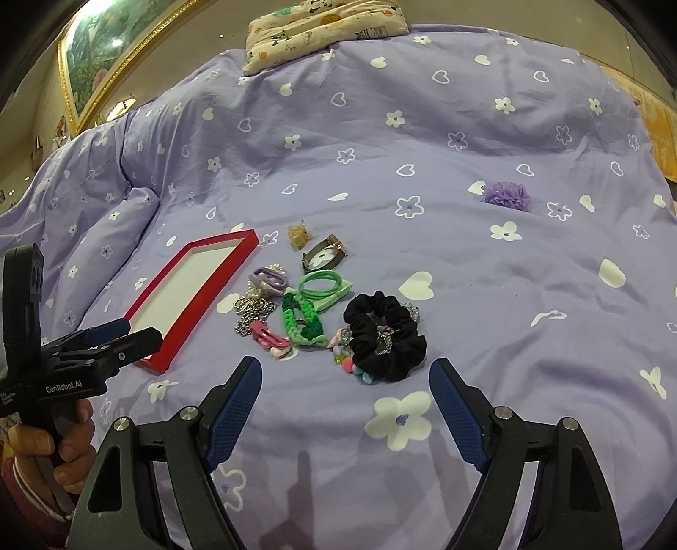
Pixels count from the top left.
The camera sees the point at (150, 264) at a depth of 54.3 cm.
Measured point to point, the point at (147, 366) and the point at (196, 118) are 65.9 cm apart.
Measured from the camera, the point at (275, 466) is 14.7 cm away.
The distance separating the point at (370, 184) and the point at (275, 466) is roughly 44.9 cm.
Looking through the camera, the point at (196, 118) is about 52.5 cm away.
